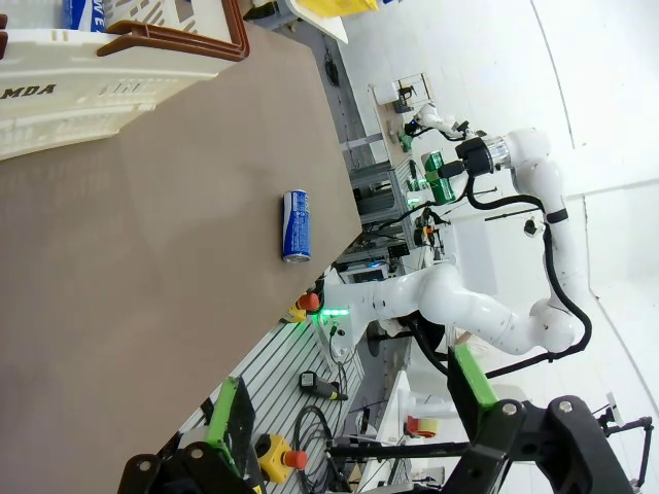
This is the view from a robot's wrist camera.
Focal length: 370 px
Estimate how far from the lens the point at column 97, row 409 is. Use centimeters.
30.3 centimeters
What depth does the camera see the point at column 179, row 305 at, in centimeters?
44.3 centimeters
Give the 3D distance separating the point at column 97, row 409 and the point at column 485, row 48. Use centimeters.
438.4 centimeters
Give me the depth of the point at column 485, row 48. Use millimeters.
3422 millimeters
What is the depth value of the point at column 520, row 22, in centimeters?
310.1 centimeters
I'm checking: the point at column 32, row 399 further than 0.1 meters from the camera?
yes
